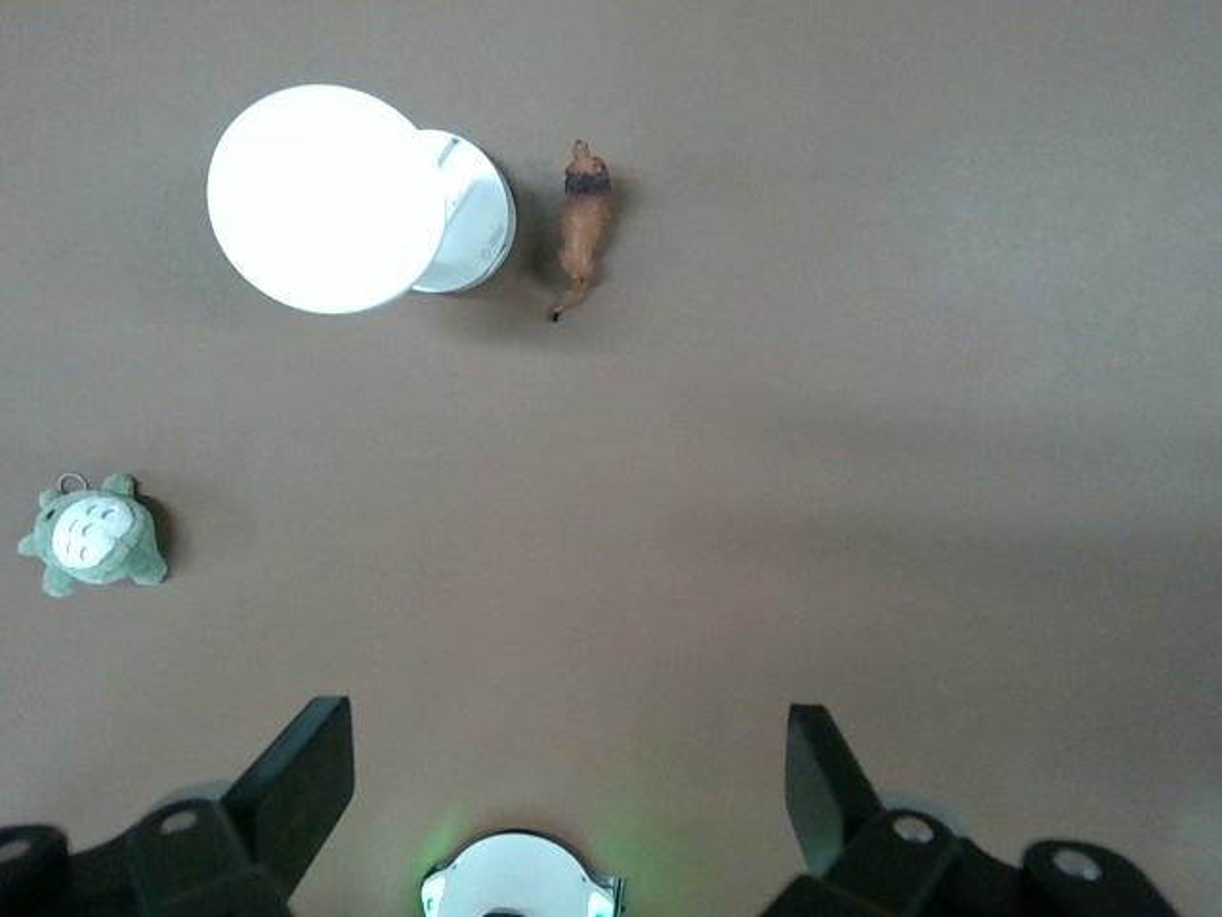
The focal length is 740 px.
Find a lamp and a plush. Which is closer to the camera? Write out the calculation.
Lamp: pixel (346, 209), depth ≈ 37.3 cm
Plush: pixel (90, 535), depth ≈ 59.1 cm
Compare the depths: 37.3 < 59.1
Answer: lamp
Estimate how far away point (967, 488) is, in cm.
62.6
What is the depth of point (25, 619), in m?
0.675
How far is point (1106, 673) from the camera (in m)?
0.661
